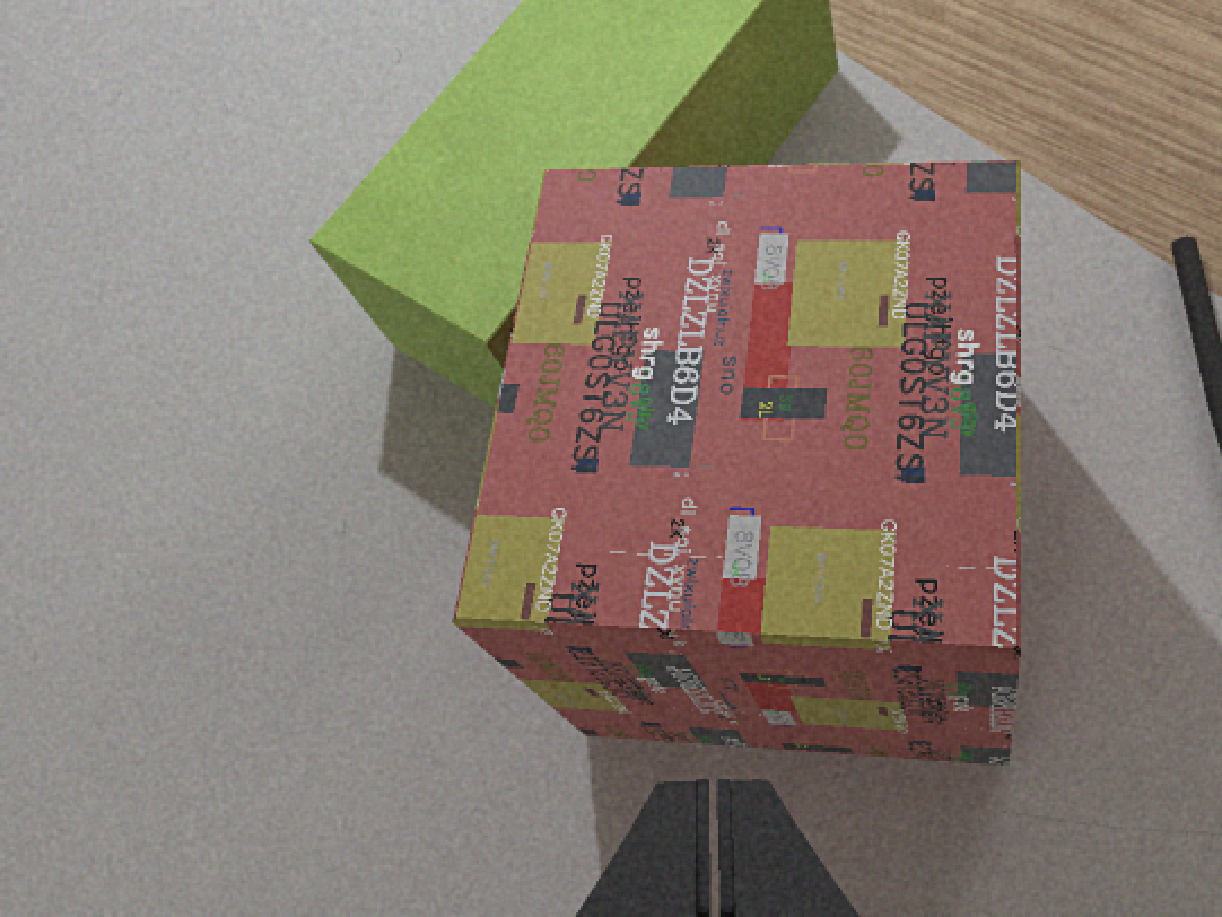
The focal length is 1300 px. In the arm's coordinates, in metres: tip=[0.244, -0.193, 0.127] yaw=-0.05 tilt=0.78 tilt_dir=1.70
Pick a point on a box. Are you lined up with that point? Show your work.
Box: at (764, 459)
Where the gripper would land if lowered straight down: (821, 905)
Gap right in the image ≈ 0.004 m
Gap up in the image ≈ 0.066 m
Image right, in the arm's axes = (cos(yaw), sin(yaw)) = (cos(-0.05), sin(-0.05)) = (0.999, -0.050)
Image up, in the arm's axes = (-sin(yaw), cos(yaw)) = (0.050, 0.999)
Move = gap right * image right + gap up * image up = 0.004 * (0.999, -0.050) + 0.066 * (0.050, 0.999) = (0.007, 0.066) m
New position = tip + move = (0.244, -0.193) + (0.007, 0.066) = (0.251, -0.127) m
Distance to move = sqrt(0.007^2 + 0.066^2) = 0.066 m
Lined up (within 0.02 m)? 0.066 >= 0.02, so no
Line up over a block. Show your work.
Block: at (586, 84)
Where the gripper would land if lowered straight down: (821, 905)
Gap right in the image ≈ -0.043 m
Gap up in the image ≈ 0.194 m
Image right, in the arm's axes = (cos(yaw), sin(yaw)) = (cos(-0.05), sin(-0.05)) = (0.999, -0.050)
Image up, in the arm's axes = (-sin(yaw), cos(yaw)) = (0.050, 0.999)
Move = gap right * image right + gap up * image up = -0.043 * (0.999, -0.050) + 0.194 * (0.050, 0.999) = (-0.033, 0.196) m
New position = tip + move = (0.244, -0.193) + (-0.033, 0.196) = (0.211, 0.003) m
Distance to move = sqrt((-0.033)^2 + 0.196^2) = 0.199 m
Lined up before moving (within 0.02 m)? 0.199 >= 0.02, so no
